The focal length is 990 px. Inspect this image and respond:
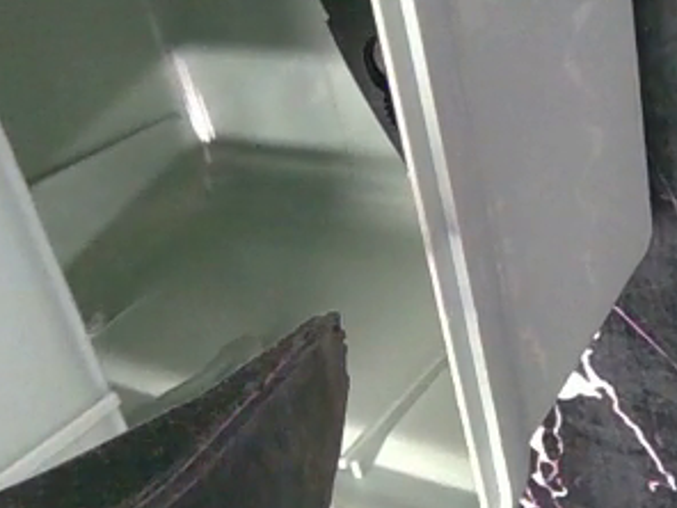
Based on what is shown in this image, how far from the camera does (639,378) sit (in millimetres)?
305

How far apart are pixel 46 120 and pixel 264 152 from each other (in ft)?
0.230

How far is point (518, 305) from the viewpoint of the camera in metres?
0.197

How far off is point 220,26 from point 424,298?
12.9cm

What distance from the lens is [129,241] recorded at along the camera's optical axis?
0.344m

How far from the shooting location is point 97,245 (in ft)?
1.116

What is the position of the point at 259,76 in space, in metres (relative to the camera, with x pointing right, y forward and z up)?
(-0.025, 0.344, 0.060)

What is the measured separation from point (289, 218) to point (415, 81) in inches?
6.82

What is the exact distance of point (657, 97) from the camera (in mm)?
252

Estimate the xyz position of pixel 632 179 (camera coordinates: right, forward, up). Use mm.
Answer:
(74, 241, 19)

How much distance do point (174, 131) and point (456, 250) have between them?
0.213m

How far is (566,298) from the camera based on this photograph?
217 mm

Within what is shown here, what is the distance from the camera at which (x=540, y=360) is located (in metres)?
0.209

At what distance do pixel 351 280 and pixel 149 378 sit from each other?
0.200ft

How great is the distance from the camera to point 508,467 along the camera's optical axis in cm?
19.4

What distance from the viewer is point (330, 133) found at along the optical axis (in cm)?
33.5

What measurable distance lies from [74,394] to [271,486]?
11.1cm

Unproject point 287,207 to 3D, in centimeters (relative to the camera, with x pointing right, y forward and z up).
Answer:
(-1.5, 33.5, 1.6)
